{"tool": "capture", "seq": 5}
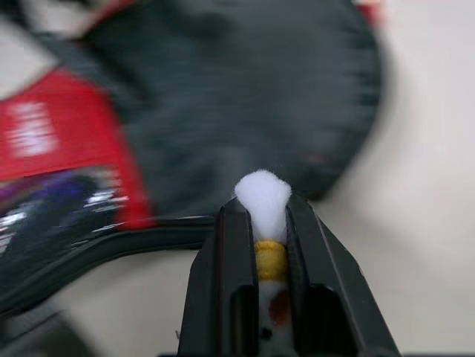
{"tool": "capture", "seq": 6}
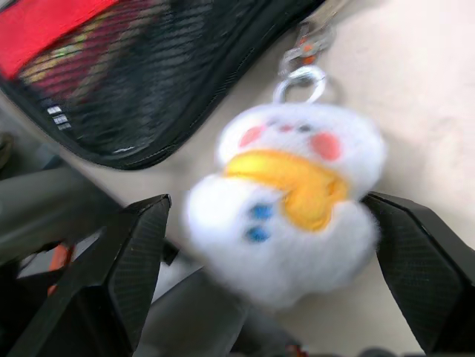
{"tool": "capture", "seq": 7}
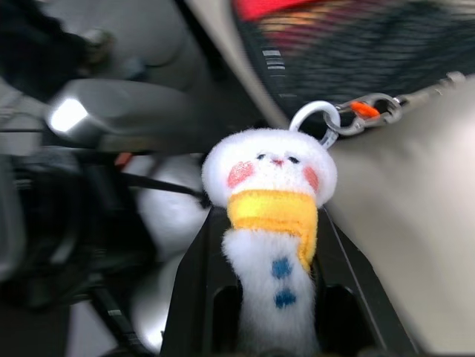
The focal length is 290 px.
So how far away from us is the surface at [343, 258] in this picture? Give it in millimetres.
roughly 64mm
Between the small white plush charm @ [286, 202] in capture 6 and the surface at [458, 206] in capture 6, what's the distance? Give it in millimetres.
roughly 67mm
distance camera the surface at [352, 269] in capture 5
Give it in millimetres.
roughly 63mm
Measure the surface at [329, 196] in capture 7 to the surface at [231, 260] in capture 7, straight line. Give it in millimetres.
roughly 34mm
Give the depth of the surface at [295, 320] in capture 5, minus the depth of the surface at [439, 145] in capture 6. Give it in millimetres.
-39mm
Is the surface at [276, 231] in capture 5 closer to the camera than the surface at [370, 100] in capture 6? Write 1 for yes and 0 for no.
1
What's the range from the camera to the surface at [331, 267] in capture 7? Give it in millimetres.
roughly 61mm
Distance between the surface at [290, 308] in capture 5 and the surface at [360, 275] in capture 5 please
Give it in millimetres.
roughly 19mm
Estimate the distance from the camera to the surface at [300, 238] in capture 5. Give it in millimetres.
roughly 68mm
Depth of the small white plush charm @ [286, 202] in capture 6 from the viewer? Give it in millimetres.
roughly 79mm
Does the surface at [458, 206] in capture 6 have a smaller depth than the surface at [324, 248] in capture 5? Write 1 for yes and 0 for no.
0
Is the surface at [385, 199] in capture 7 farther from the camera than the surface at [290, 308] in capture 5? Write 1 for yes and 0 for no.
1
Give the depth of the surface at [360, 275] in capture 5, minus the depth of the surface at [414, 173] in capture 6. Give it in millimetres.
-41mm
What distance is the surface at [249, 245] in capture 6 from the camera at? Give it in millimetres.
roughly 78mm
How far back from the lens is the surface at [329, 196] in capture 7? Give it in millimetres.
roughly 79mm
